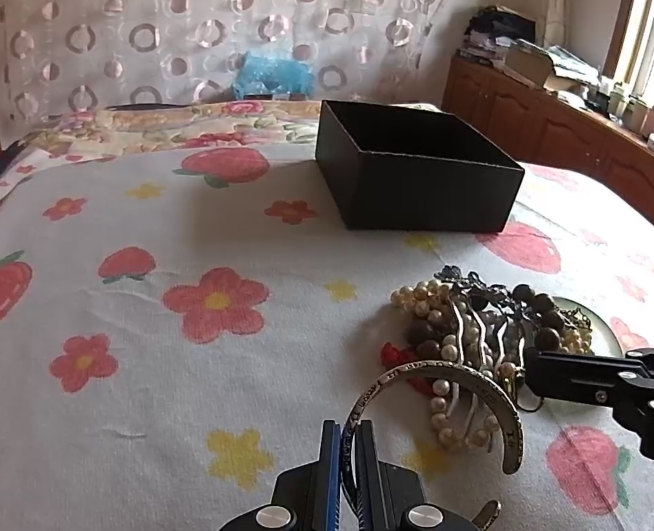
What depth would a depth sensor at the camera report for the strawberry-print bedspread located at (86, 300), in cm?
Answer: 20.3
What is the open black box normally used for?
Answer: Holding or storing things
How far away does the spot at (65, 202) sit from the point where this was shot, in cm?
Answer: 28.6
Find the depth of the black box located at (417, 172). Measure in cm.
Answer: 26.4
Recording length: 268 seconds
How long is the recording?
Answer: The recording is 268 seconds long.
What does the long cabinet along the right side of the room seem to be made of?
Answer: It seems to be made of reddish-brown wood.
Let me know the depth of the spot at (48, 381). Measure in cm.
Answer: 15.9
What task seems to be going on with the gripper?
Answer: Picking up a piece of jewelry
